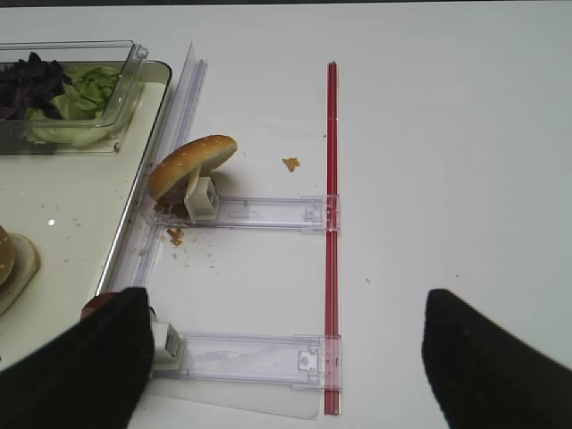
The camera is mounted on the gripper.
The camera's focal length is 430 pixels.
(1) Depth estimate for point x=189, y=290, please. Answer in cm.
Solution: Depth: 37.0 centimeters.
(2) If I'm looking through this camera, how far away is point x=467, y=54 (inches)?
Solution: Estimated at 21.4 inches.
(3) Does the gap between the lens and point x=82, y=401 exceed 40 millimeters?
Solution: yes
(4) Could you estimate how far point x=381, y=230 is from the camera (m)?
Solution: I'd say 0.396 meters.
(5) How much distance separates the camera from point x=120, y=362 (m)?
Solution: The camera is 0.099 meters from point x=120, y=362.
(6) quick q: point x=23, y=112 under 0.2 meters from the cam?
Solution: no
